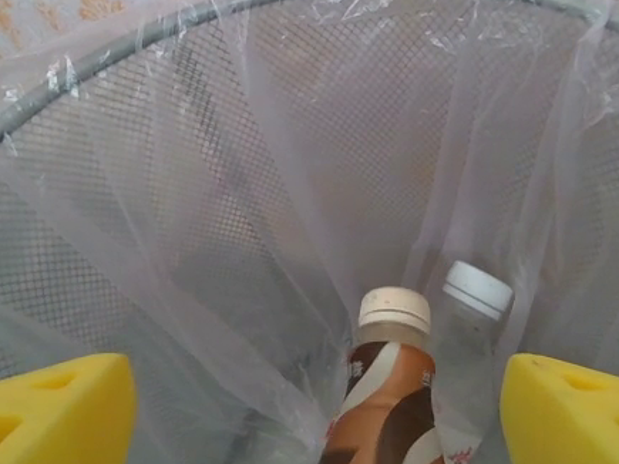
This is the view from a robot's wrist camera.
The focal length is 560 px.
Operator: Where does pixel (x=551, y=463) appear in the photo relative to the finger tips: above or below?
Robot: below
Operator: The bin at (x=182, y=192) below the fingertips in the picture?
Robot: no
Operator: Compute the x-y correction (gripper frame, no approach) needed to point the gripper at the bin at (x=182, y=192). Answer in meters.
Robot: left: 0.061, down: 0.048
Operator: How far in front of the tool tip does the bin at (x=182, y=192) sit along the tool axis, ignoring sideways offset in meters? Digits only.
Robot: 0.156
